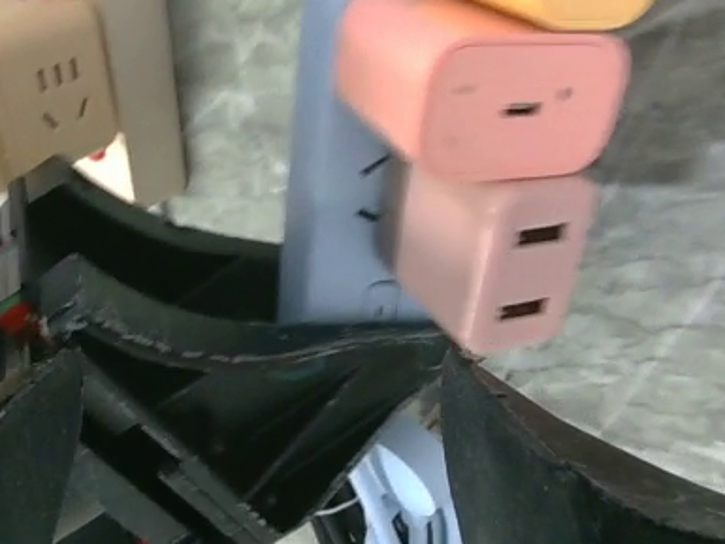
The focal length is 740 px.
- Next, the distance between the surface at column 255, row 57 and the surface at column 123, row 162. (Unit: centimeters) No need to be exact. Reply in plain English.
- From the surface at column 255, row 57 to the surface at column 123, row 162 it is 7 cm.
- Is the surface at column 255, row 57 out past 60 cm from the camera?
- No
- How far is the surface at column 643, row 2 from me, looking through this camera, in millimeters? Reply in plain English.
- The depth of the surface at column 643, row 2 is 128 mm.
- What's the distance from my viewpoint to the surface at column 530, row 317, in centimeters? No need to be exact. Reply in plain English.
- From the viewpoint of this photo, the surface at column 530, row 317 is 16 cm away.
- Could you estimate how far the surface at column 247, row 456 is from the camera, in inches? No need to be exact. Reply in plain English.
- The surface at column 247, row 456 sits 7 in from the camera.
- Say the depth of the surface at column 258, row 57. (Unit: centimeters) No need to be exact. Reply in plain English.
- The estimated depth of the surface at column 258, row 57 from the camera is 26 cm.
